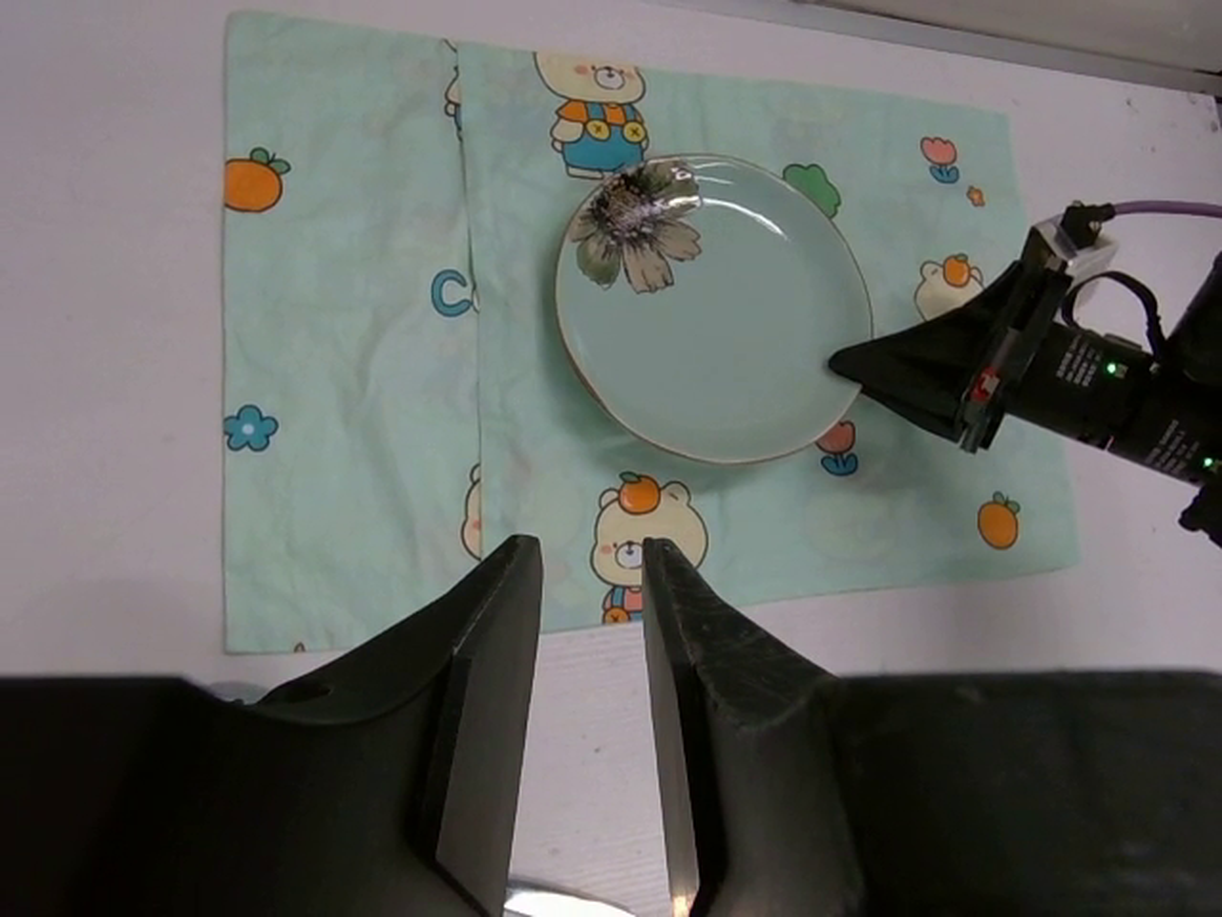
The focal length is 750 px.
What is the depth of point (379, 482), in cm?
40.2
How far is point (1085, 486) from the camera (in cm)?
55.6
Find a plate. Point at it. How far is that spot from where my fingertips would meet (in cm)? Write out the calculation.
Where the fingertips would meet: at (586, 550), depth ≈ 14.9 cm
Plate: at (711, 291), depth ≈ 46.0 cm
Forward = object depth - fingertip depth = 46.0 - 14.9 = 31.1 cm
Right of the fingertips ≈ 6.4 cm
Down from the fingertips ≈ -12.5 cm
Straight-line distance = sqrt(forward^2 + right^2 + down^2) = sqrt(31.1^2 + 6.4^2 + (-12.5)^2) = 34.1 cm
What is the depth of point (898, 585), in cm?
49.1
